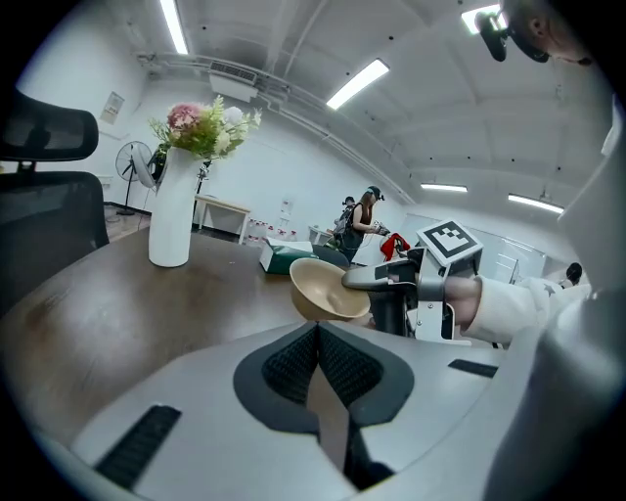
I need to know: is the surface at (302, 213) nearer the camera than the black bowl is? Not visible.
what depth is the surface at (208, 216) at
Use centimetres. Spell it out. Two hundred sixty centimetres.
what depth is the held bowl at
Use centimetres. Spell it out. Twenty-four centimetres.
